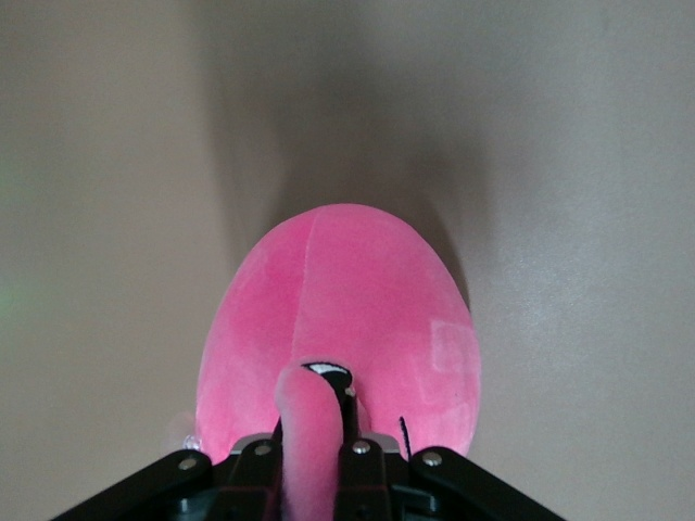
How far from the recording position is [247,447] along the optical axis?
0.119 meters

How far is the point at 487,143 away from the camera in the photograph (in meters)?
0.259

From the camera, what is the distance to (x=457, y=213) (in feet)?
0.894

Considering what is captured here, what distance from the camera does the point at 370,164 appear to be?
0.284 meters

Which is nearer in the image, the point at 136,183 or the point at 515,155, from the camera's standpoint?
the point at 515,155

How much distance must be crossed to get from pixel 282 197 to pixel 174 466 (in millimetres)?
224

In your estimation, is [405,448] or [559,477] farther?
[559,477]

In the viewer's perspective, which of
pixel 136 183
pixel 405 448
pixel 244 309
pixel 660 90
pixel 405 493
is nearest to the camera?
pixel 405 493

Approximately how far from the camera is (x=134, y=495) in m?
0.097

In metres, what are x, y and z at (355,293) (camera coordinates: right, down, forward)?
(0.002, 0.014, 0.184)

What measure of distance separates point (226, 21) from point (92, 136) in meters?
0.155

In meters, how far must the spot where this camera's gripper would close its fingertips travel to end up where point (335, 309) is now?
0.042

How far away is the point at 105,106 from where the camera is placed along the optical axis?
1.120 ft

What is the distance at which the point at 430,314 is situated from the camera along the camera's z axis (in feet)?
0.632

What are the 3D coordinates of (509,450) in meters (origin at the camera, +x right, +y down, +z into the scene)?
(0.112, 0.132, 0.292)

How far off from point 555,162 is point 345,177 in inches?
5.21

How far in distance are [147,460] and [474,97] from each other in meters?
0.430

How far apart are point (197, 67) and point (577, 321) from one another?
31.8cm

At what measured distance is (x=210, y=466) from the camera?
0.112 m

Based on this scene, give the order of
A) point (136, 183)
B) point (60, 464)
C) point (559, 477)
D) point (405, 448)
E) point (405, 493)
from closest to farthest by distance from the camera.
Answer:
point (405, 493) → point (405, 448) → point (559, 477) → point (136, 183) → point (60, 464)

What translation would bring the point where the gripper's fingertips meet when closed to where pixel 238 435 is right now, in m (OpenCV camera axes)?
(-0.036, 0.014, 0.013)

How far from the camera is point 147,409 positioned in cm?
39.3

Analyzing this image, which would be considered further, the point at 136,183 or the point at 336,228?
the point at 136,183

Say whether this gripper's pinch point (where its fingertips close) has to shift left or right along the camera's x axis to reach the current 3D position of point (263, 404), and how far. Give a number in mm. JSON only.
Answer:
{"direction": "left", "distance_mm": 24}

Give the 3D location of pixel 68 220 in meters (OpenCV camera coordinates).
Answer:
(-0.255, -0.038, 0.378)

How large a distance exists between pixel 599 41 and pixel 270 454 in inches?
10.44

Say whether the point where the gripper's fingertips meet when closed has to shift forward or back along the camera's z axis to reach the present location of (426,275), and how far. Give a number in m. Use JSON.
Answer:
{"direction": "forward", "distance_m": 0.040}
